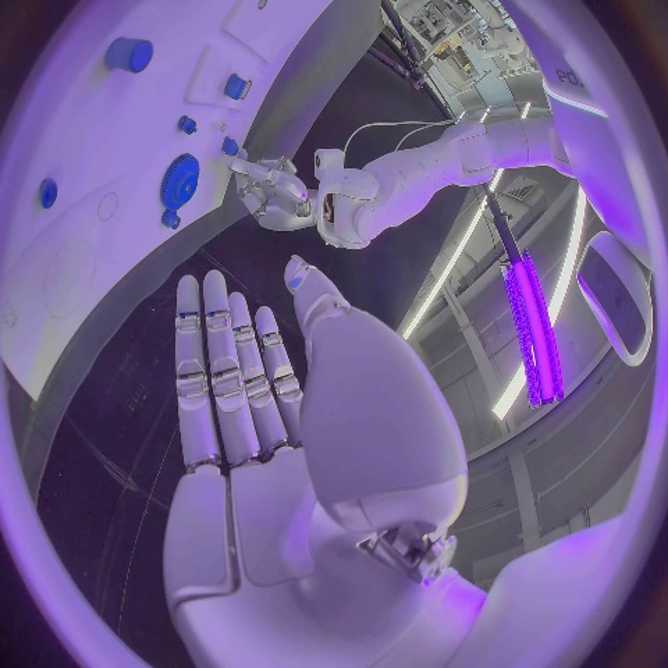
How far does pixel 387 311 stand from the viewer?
53.28 inches

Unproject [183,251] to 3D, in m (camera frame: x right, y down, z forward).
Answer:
(-0.278, -0.126, 0.284)

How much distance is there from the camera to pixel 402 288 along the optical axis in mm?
1315

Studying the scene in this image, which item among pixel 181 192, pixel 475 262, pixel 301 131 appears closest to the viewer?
pixel 181 192

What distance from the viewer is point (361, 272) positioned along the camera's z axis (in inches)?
47.31

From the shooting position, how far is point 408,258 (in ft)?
4.077

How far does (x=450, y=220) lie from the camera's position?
1195mm

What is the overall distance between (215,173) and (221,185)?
0.050 metres

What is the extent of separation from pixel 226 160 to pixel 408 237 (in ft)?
4.066

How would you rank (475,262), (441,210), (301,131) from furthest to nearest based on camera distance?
(475,262)
(441,210)
(301,131)

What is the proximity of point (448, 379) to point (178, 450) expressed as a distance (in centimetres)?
304.1

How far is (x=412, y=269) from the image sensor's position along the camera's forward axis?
1.278 meters

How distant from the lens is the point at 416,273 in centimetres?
129.6

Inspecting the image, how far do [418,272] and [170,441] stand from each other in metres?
1.653

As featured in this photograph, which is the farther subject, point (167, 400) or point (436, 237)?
point (436, 237)

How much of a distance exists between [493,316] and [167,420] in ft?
11.128

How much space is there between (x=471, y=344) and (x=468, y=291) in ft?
2.693

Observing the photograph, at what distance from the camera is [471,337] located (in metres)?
2.005

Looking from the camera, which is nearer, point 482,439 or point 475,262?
point 482,439

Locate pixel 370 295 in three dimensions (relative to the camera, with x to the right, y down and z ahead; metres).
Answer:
(0.300, -0.208, 1.276)

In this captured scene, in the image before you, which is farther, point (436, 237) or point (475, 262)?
point (475, 262)

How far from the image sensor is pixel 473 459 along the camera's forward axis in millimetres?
1246

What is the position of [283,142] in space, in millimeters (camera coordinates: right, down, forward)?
(-124, -425, 412)
